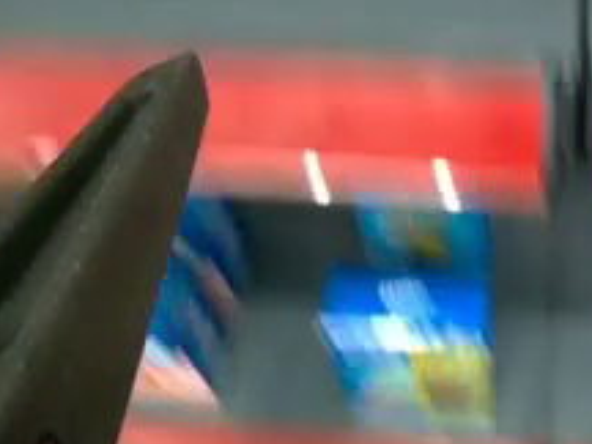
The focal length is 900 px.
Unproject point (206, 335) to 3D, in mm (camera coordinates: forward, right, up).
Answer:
(616, -53, -72)

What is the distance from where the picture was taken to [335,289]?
1.765 feet

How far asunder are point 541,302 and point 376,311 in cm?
16.3

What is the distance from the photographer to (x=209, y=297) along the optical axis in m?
0.619

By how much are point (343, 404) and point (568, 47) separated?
40.1 centimetres

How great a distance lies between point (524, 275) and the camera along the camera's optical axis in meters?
0.640

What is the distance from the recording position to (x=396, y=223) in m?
0.609

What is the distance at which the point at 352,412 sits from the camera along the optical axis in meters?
0.614

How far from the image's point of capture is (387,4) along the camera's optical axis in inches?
11.10

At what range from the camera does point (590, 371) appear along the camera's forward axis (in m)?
0.597

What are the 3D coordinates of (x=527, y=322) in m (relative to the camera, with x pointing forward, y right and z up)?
(0.625, 0.163, -0.072)

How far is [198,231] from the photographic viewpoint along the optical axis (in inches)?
23.85

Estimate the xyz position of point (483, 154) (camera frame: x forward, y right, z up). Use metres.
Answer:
(0.276, 0.059, 0.020)

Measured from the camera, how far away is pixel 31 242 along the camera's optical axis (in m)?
0.101
